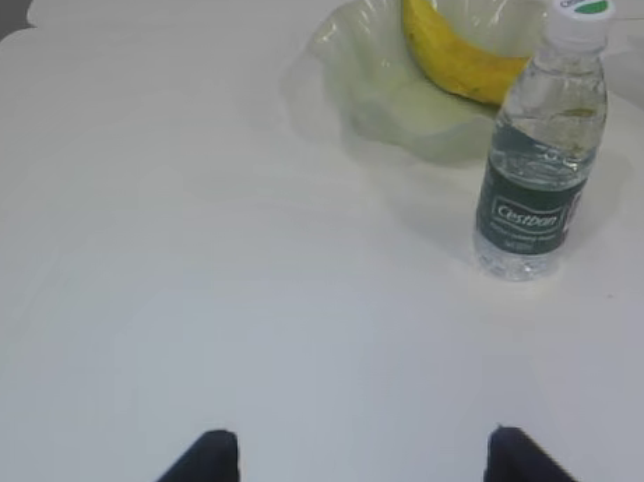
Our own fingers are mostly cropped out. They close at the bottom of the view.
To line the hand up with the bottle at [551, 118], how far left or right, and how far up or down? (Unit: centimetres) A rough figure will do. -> 11 right / 3 up
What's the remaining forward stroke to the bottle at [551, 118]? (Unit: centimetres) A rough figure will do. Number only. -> 28
